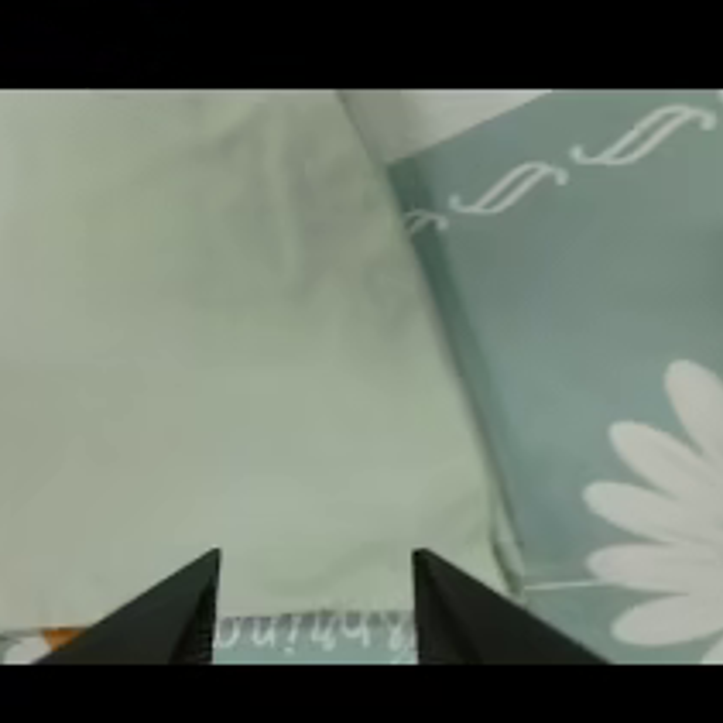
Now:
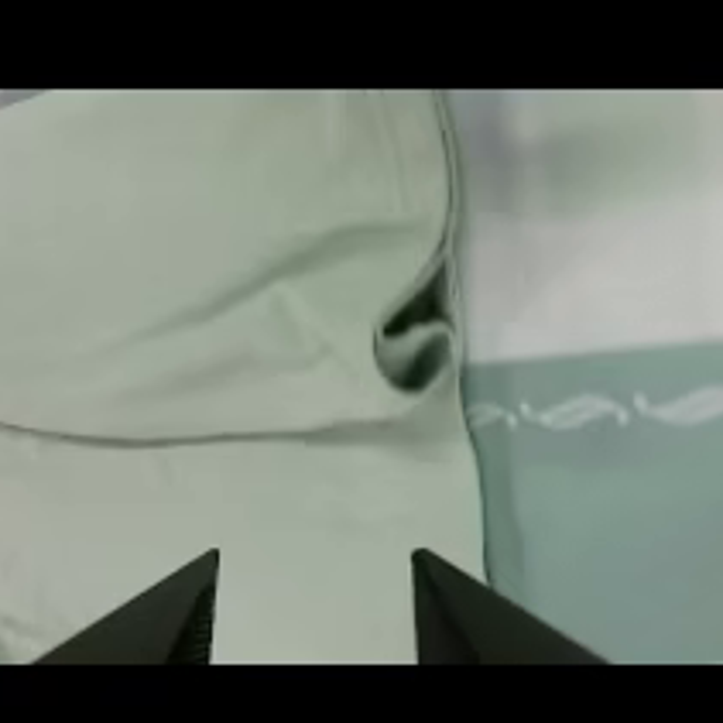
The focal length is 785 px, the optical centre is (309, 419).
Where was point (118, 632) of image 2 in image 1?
on the gripper
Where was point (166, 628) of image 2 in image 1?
on the gripper
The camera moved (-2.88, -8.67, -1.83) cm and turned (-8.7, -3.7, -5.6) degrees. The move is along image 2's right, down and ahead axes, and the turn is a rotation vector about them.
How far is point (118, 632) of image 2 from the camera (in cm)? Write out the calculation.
Same point in image 1: it moves with the camera, so can't triangulate
Depth by eye ≈ 14.2 cm
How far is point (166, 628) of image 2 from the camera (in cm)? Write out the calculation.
Same point in image 1: it moves with the camera, so can't triangulate
Depth by eye ≈ 14.6 cm
